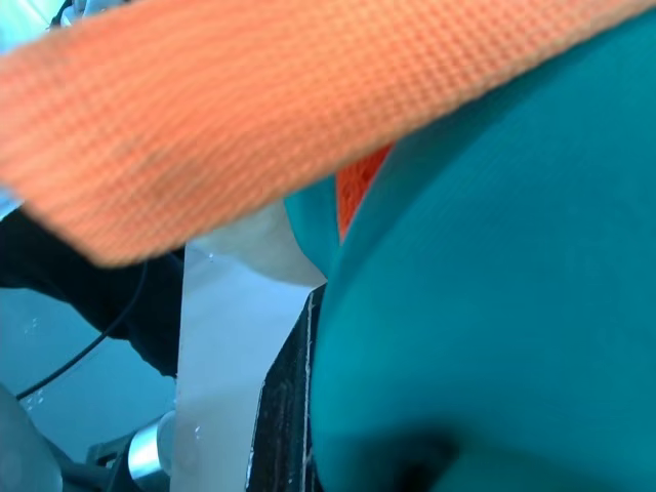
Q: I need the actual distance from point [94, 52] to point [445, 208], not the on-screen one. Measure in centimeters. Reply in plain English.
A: The Euclidean distance from point [94, 52] to point [445, 208] measures 4.2 cm.
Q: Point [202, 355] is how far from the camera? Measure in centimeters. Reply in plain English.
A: Along the camera's viewing axis, point [202, 355] is 33.0 cm out.
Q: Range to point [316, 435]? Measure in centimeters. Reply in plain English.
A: From the lens, point [316, 435] is about 6.1 cm away.
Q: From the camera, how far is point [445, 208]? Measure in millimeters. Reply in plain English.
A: The estimated depth of point [445, 208] from the camera is 50 mm.
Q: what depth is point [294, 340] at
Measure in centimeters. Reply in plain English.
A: The camera is separated from point [294, 340] by 7.3 cm.
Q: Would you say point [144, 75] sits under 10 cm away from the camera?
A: Yes.
